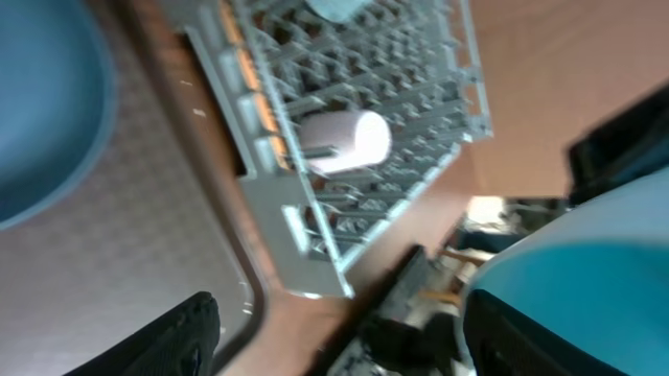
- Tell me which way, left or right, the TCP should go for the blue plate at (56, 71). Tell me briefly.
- Relative to the end effector, the blue plate at (56, 71) falls on the left.
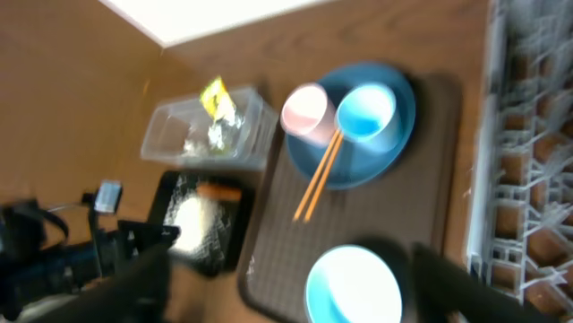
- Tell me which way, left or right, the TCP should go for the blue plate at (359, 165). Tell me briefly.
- Relative to the end effector, the blue plate at (359, 165) falls on the right.
